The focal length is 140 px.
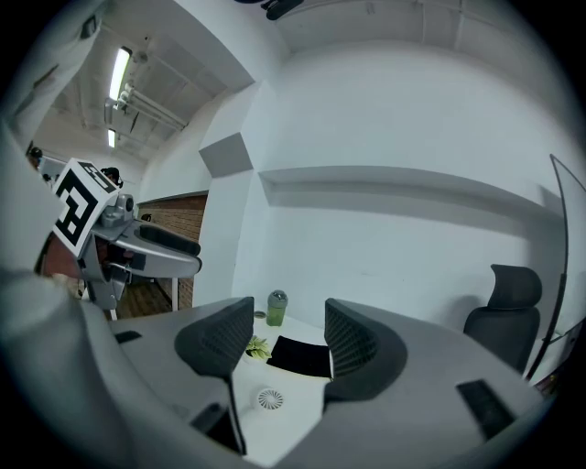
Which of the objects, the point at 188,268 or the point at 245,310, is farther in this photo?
the point at 188,268

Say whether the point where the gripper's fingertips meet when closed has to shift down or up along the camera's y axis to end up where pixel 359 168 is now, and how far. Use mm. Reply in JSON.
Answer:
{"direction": "up", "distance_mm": 316}

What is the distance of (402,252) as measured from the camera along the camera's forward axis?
0.517 metres

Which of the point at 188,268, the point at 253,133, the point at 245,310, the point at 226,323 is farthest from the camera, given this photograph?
the point at 253,133

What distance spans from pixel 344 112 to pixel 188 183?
148.0cm

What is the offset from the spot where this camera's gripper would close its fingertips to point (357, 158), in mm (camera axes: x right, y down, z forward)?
(271, -350, 391)

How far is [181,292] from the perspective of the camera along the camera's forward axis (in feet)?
4.098

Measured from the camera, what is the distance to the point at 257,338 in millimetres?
353

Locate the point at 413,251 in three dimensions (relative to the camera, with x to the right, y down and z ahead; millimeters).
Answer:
(535, 89, 496)

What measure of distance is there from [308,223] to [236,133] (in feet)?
1.936

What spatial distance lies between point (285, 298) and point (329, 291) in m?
0.226

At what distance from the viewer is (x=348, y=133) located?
1.728 ft

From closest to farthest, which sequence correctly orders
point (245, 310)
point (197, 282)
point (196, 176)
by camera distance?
point (245, 310) → point (197, 282) → point (196, 176)

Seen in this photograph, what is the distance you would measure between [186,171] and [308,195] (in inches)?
57.51

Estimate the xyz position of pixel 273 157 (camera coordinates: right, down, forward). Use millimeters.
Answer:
(-103, -395, 678)

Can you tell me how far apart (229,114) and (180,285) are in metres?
1.713

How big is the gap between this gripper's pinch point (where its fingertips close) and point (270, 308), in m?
0.514

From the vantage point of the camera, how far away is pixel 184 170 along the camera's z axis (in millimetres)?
1291

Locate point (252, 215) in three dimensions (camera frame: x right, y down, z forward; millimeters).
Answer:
(-219, -85, 727)

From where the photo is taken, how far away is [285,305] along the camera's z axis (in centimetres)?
53.6

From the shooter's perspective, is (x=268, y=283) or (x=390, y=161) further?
(x=268, y=283)

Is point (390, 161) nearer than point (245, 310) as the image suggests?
No

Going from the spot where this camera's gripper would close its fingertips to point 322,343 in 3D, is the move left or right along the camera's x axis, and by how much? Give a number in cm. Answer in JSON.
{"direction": "right", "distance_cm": 12.5}

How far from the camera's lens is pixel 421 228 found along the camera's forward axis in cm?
48.9

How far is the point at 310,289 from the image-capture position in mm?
668

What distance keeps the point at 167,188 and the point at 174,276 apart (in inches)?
88.18

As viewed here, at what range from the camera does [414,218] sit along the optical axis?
0.508m
